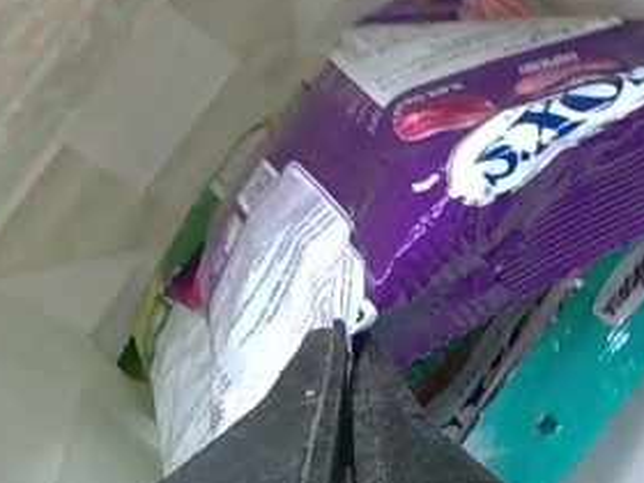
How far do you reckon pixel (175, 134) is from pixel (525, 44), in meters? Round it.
0.21 m
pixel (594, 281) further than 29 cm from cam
nope
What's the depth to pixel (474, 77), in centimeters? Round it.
16 cm
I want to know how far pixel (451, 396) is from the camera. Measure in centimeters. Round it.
24 cm
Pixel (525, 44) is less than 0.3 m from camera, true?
yep
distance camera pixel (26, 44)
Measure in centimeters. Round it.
27 cm
